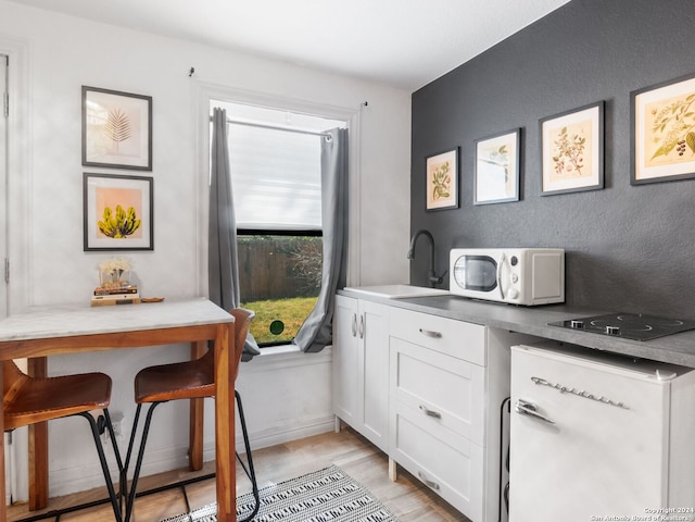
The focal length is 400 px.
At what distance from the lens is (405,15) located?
6.89ft

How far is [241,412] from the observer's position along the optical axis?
192 centimetres

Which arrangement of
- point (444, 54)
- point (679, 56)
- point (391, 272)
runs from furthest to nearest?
1. point (391, 272)
2. point (444, 54)
3. point (679, 56)

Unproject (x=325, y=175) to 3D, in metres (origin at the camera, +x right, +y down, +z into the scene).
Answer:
(-0.16, -0.59, 2.80)

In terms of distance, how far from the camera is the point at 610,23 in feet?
5.97

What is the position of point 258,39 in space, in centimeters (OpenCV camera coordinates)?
(-52, -129, 234)

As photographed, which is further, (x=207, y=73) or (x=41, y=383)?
(x=207, y=73)

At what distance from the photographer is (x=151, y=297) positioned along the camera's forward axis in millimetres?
2297

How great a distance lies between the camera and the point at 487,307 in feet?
6.26

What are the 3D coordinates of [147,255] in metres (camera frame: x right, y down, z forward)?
(-1.14, -0.03, 2.29)

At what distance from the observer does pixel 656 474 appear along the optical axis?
108 centimetres

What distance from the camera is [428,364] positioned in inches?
76.2

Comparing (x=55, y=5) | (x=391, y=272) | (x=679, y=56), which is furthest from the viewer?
(x=391, y=272)

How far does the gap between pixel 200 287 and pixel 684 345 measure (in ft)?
7.35

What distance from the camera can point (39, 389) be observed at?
169 centimetres

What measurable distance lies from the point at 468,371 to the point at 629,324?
24.1 inches

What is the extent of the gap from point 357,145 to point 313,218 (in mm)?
616

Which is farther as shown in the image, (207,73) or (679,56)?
(207,73)

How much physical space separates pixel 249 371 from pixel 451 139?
2033 mm

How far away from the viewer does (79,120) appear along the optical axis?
2127 millimetres

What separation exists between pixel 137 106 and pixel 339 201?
1.31 metres

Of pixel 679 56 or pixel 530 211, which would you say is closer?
pixel 679 56

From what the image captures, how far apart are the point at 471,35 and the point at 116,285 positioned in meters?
2.40
